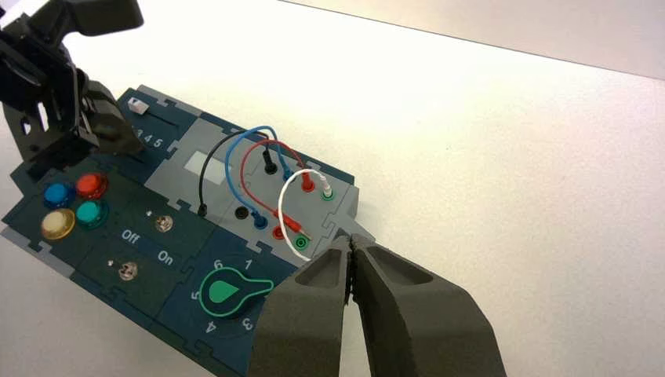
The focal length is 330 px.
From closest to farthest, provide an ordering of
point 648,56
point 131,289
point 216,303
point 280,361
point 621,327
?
point 280,361 → point 216,303 → point 131,289 → point 621,327 → point 648,56

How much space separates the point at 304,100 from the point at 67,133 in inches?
12.32

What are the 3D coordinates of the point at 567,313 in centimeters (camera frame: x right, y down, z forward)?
(25.6, 13.2, 35.2)

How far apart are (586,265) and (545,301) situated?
0.068 m

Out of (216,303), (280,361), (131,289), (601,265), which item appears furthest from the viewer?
(601,265)

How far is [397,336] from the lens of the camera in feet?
0.255

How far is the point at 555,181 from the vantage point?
0.421 metres

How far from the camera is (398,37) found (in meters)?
0.543

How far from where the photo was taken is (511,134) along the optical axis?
45.4cm

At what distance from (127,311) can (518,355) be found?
38.3 centimetres

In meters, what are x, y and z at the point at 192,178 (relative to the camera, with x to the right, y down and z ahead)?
(-0.144, -0.013, 0.356)

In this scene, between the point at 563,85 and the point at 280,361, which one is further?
the point at 563,85

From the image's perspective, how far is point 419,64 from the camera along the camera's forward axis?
51.6cm

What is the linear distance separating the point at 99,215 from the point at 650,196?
63.2 centimetres

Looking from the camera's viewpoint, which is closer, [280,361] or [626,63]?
[280,361]

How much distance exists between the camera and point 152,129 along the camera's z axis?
386 mm

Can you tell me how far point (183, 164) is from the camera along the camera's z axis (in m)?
0.364

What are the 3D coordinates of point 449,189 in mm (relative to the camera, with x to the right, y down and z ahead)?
(155, -1, 422)

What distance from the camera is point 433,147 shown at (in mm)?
450

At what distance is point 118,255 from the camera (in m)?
0.323

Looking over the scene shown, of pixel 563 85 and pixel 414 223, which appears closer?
pixel 414 223

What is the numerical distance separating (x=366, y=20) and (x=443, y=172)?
309 millimetres

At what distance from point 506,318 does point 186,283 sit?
32.9 cm
